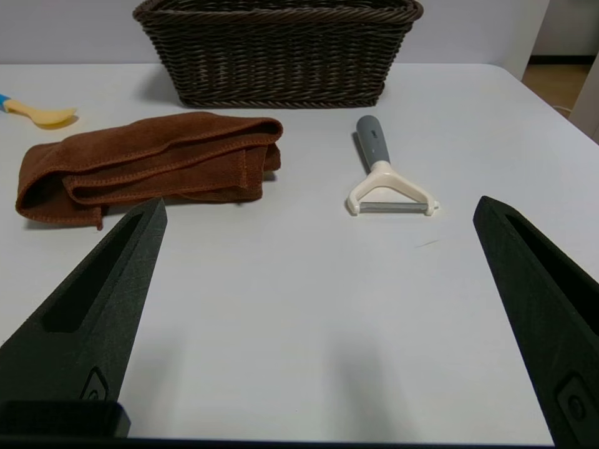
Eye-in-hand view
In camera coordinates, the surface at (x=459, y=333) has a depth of 9 inches.
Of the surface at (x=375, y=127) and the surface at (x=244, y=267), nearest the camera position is the surface at (x=244, y=267).
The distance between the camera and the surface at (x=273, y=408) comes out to 8 inches.
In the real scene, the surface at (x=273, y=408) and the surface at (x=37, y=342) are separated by 6 inches, point to point.
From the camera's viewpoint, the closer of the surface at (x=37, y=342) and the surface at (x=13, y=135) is the surface at (x=37, y=342).
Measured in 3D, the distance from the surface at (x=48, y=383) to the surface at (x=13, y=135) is 18 inches.
